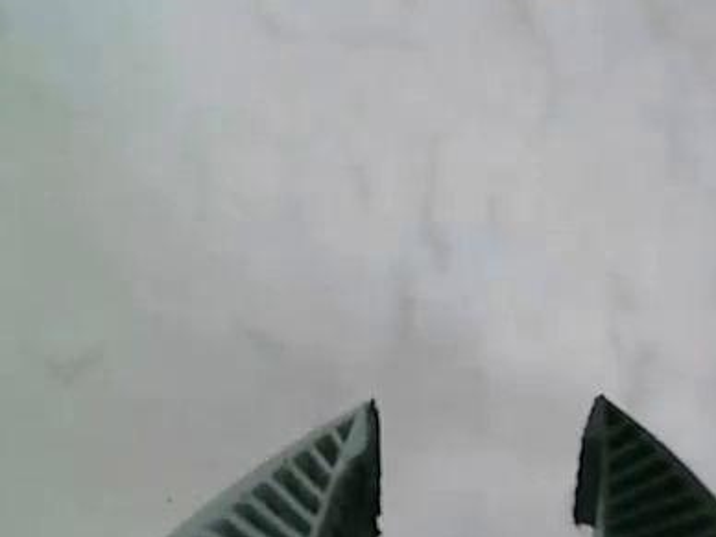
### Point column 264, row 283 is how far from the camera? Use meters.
0.165 m

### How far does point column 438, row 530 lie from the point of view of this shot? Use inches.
6.1 in

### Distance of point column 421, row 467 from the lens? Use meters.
0.156 m

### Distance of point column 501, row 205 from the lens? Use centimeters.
15.4 cm

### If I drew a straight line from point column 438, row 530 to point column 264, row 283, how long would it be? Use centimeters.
5.8 cm

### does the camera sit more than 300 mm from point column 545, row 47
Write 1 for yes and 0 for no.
0

